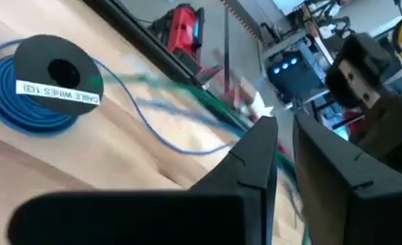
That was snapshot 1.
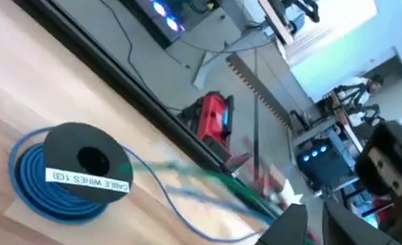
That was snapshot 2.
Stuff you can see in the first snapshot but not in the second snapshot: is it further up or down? down
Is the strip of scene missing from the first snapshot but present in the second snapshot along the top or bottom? top
